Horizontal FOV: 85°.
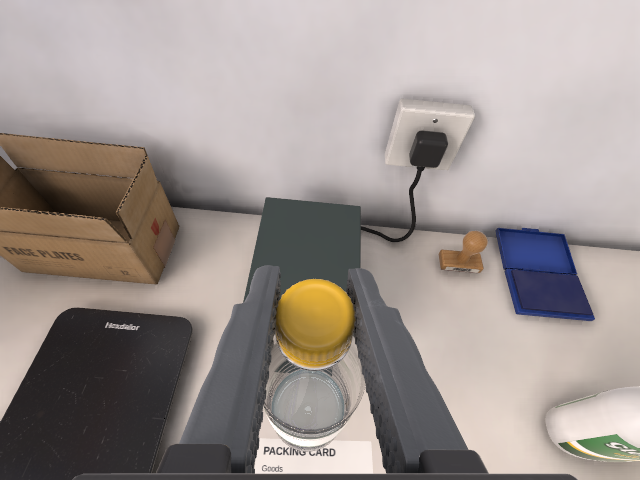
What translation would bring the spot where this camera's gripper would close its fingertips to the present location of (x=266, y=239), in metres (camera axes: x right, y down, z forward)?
(-0.060, -0.021, 0.244)

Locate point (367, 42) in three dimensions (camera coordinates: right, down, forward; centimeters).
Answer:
(4.8, -19.9, 35.2)

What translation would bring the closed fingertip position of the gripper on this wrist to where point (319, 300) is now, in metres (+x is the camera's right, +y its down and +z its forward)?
(0.003, 0.003, -0.031)

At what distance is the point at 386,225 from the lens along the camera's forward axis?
1.938 ft

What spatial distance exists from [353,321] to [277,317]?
0.094 feet

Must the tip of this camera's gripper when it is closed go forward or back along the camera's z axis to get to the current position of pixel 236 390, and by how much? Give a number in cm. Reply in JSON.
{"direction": "back", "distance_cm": 8.2}

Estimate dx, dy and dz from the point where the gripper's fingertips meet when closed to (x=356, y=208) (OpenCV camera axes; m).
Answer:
(0.050, -0.061, 0.281)

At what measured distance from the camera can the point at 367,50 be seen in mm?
358

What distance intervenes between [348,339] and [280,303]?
1.15 inches

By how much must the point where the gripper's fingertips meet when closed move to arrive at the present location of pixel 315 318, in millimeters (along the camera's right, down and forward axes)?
(1, 9, -36)

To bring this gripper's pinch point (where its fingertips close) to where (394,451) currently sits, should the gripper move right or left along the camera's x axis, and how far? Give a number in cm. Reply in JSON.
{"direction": "right", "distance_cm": 2.0}

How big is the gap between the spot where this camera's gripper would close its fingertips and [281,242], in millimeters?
248

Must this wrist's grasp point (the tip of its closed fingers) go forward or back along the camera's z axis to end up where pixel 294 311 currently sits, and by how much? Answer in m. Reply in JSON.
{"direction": "back", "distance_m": 0.034}

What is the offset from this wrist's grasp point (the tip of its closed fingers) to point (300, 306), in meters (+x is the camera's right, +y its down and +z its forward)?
(-0.004, 0.005, -0.033)

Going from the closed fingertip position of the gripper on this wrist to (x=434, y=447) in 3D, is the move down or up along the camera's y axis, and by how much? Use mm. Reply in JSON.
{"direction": "down", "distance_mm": 23}

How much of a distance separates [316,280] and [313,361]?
3.1 centimetres

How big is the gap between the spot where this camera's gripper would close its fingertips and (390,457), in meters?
0.094

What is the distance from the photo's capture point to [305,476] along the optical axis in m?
0.055

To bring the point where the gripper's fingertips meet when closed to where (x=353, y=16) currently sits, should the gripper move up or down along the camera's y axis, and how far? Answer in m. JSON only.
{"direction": "up", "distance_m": 0.234}

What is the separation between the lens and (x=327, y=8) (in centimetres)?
32.9
